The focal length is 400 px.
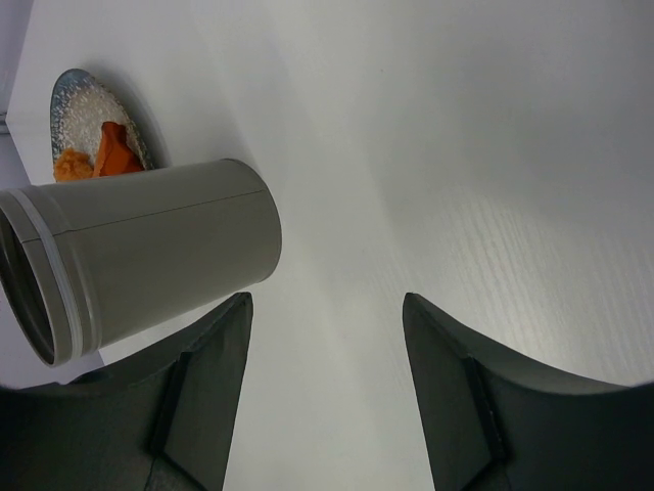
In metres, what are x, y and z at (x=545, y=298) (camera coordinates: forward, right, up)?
(0.191, 0.103, -0.023)

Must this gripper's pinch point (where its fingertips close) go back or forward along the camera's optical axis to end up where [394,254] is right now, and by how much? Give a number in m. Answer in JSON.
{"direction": "forward", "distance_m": 0.092}

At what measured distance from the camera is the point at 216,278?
0.887 feet

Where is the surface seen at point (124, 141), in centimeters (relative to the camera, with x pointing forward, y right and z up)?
(39.5, -20.6, 10.8)

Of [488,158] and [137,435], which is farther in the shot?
[488,158]

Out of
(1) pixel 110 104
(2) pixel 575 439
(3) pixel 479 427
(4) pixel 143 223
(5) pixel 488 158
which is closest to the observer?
(2) pixel 575 439

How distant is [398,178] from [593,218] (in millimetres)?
97

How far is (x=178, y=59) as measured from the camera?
32.8 centimetres

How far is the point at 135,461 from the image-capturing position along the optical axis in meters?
0.063

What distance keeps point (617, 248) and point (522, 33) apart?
0.099 m

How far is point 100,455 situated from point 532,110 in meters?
0.190

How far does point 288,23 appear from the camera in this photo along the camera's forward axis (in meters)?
0.245

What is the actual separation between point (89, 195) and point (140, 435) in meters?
0.205

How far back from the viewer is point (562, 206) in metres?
0.176

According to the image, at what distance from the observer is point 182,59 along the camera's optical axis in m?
0.324

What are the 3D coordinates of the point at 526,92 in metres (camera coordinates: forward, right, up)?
(0.173, 0.085, 0.068)

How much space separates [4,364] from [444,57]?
81.7 centimetres

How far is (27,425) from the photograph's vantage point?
4.4cm

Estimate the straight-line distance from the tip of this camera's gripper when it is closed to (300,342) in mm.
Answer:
185

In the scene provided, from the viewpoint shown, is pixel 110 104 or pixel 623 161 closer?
pixel 623 161

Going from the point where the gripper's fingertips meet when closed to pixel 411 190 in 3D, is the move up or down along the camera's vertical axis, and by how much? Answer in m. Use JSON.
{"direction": "up", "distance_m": 0.052}

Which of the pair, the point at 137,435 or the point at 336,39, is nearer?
the point at 137,435

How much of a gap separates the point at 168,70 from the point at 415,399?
0.329 metres

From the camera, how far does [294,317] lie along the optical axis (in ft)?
1.052

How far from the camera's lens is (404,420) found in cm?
27.3

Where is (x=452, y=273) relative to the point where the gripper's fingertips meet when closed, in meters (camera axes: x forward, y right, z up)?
(0.071, 0.068, 0.006)

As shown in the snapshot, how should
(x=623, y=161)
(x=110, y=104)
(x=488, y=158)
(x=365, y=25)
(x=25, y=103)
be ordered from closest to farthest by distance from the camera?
(x=623, y=161)
(x=488, y=158)
(x=365, y=25)
(x=110, y=104)
(x=25, y=103)
